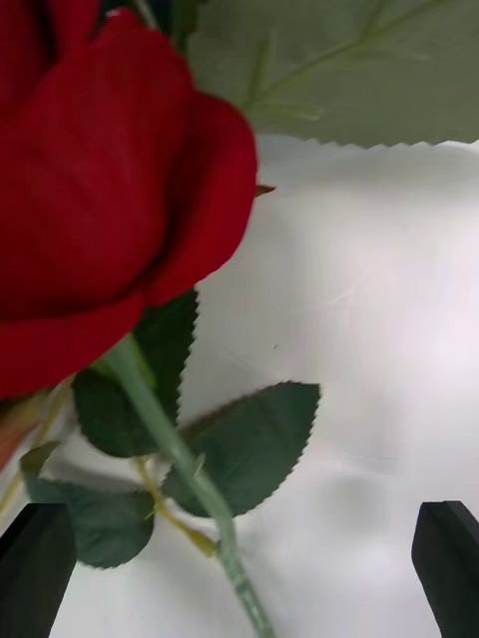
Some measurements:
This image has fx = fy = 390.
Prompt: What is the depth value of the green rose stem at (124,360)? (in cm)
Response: 11.5 cm.

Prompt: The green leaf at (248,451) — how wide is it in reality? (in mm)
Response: 27 mm.

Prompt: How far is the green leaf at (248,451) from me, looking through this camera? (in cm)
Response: 12.0 cm.

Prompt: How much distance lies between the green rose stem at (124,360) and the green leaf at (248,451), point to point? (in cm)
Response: 4.7 cm.

